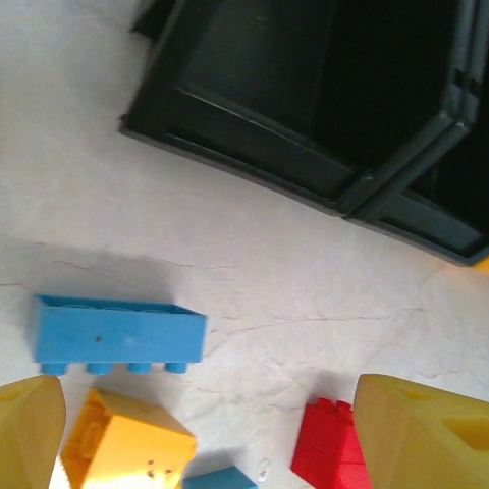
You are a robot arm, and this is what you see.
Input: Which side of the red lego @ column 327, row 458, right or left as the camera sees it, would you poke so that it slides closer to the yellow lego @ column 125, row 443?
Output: Right.
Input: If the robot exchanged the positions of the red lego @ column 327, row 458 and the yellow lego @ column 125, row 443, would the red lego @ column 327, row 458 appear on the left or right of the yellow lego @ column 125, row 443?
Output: Left.
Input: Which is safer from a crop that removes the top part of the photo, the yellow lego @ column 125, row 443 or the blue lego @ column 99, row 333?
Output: The yellow lego.
